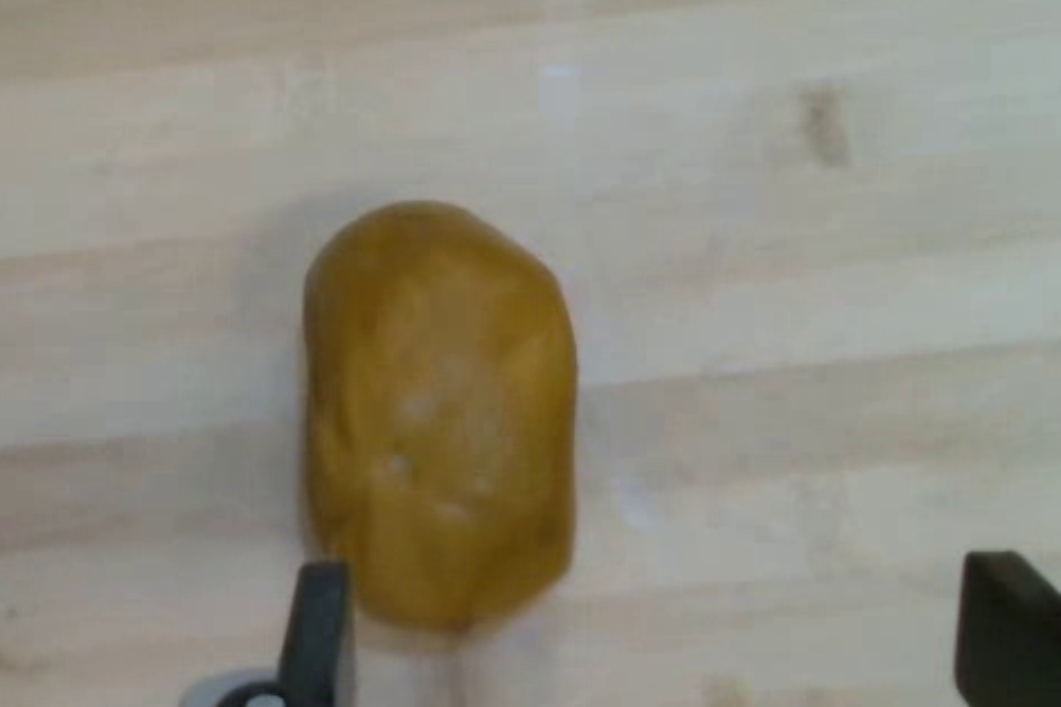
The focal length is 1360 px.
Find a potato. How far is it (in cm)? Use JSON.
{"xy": [442, 415], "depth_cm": 26.7}
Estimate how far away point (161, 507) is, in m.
0.320
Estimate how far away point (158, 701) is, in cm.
30.8
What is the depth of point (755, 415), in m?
0.318
